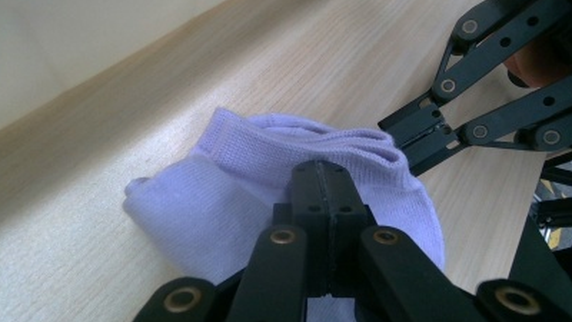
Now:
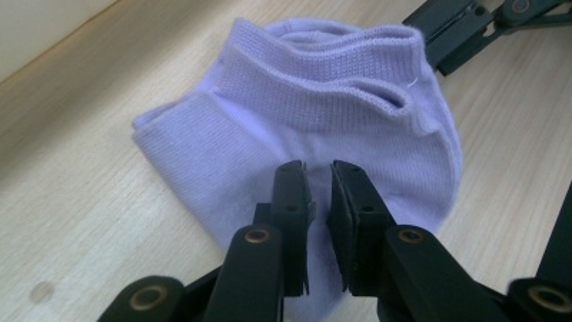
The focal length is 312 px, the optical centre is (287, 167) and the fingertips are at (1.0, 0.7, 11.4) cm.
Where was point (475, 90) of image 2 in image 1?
[434, 181]
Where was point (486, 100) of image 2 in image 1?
[444, 190]
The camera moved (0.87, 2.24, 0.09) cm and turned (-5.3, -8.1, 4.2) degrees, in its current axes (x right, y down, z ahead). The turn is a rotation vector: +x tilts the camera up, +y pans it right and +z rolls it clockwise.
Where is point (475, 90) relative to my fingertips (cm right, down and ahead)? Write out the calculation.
Match in image 1: (434, 181)
Lens distortion: small
With the camera's turn undone = (434, 181) rotated by (5.3, 8.1, -4.2) degrees = (492, 139)
Disparity in y = 139 − 90 = 49 px
Pixels from centre = 139 − 167 = -28 px
Depth = (focal length × move down − pixels from centre × move ahead) / disparity = (312 × 2.24 − (-28) × 0.09) / 49 = (698.88 − (-2.52)) / 49 = 701.4 / 49 = 14.3 cm
Right of the camera = (x − centre x) × depth / focal length = (475 − 287) × 14.3 / 312 = 8.6 cm
Down from the camera = (y − centre y) × depth / focal length = (90 − 167) × 14.3 / 312 = -3.5 cm
Offset = (right, down, depth) − fingertips = (8.6, -3.5, 14.3) − (1.0, 0.7, 11.4) = (7.6, -4.2, 2.9) cm
Between the fingers? no
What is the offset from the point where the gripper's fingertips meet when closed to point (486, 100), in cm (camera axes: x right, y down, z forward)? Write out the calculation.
Match in image 1: (444, 190)
Lens distortion: small
With the camera's turn undone = (444, 190) rotated by (5.3, 8.1, -4.2) degrees = (504, 148)
Disparity in y = 148 − 100 = 48 px
Pixels from centre = 148 − 167 = -19 px
Depth = (focal length × move down − pixels from centre × move ahead) / disparity = (312 × 2.24 − (-19) × 0.09) / 48 = (698.88 − (-1.71)) / 48 = 700.59 / 48 = 14.6 cm
Right of the camera = (x − centre x) × depth / focal length = (486 − 287) × 14.6 / 312 = 9.3 cm
Down from the camera = (y − centre y) × depth / focal length = (100 − 167) × 14.6 / 312 = -3.1 cm
Offset = (right, down, depth) − fingertips = (9.3, -3.1, 14.6) − (1.0, 0.7, 11.4) = (8.3, -3.8, 3.2) cm
Between the fingers? no
